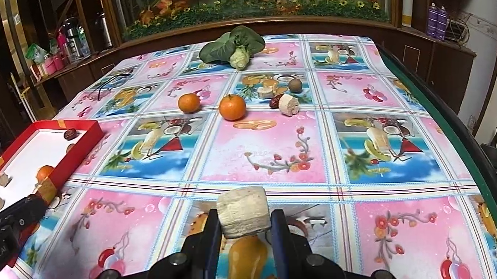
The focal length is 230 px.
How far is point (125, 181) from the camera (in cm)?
23.7
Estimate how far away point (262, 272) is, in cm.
14.9
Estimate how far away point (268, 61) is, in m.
0.463
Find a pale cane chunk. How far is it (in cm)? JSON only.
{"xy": [243, 216], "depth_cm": 11.3}
